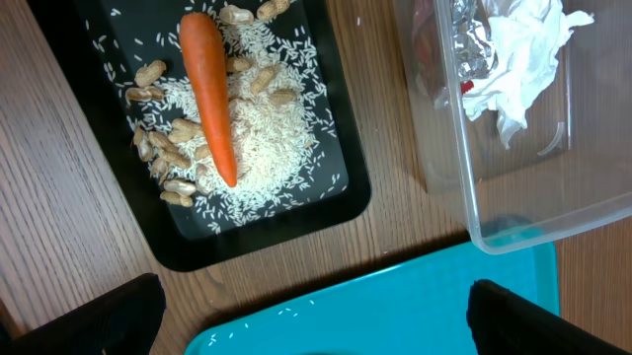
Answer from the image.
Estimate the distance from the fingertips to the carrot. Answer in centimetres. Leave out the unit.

20.6

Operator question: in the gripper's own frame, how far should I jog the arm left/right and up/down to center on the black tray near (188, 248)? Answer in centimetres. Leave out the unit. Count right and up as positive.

[-11.8, -11.4]

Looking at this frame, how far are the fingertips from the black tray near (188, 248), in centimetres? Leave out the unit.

23.2

